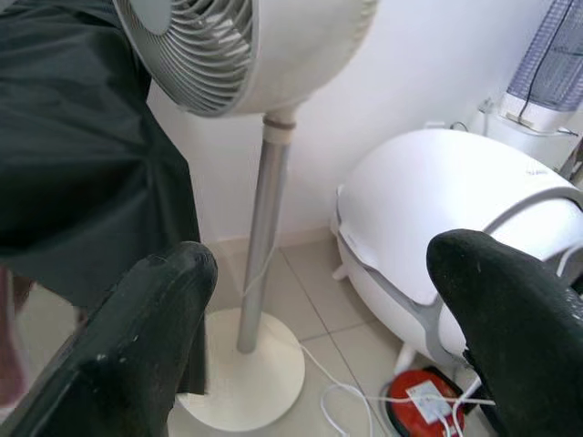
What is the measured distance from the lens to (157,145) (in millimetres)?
244

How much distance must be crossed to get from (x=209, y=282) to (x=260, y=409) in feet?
2.703

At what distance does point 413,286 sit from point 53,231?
66.5cm

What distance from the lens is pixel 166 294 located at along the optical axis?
0.229ft

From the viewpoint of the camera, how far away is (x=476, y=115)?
1.146m

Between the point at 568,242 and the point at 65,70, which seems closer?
the point at 65,70

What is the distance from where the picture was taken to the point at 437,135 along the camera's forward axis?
2.729 feet

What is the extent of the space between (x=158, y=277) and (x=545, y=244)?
74.8 cm

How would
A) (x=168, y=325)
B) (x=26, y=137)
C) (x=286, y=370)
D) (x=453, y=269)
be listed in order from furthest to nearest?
(x=286, y=370) → (x=26, y=137) → (x=453, y=269) → (x=168, y=325)

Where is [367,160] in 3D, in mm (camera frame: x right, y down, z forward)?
(190, -124, 882)

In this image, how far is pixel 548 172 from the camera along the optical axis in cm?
72.0

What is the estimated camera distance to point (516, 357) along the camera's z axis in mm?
69

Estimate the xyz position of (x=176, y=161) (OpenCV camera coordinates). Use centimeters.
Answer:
(-7.9, -3.5, 25.6)

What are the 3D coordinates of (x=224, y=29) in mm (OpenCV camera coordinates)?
(-50, -143, 287)

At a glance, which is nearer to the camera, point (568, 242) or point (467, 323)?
point (467, 323)

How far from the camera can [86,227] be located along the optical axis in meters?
0.225

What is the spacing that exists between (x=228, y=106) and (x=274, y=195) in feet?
0.931

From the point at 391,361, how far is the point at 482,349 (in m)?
0.988

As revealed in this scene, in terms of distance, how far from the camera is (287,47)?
317 mm

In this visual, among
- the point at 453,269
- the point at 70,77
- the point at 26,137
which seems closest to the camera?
the point at 453,269

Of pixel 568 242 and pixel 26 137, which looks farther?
pixel 568 242

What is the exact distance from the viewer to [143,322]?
0.062 meters

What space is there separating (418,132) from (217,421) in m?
0.788
